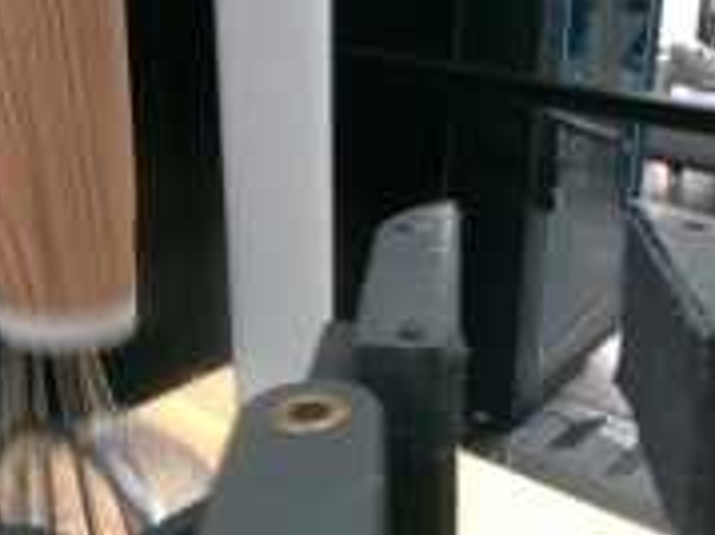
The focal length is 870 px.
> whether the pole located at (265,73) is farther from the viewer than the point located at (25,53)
Yes.
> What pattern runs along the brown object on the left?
Thin lengthwise lines
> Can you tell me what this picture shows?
Dark gripper fingers are seen up close over a pale wooden surface, with a brown striped object and wire loops on the left, a whitish upright column, and dark panels behind.
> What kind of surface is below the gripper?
It looks like a pale, light wood-coloured surface.
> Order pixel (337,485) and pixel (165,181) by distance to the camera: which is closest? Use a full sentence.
Of pixel (337,485) and pixel (165,181), the lower depth value goes to pixel (337,485).
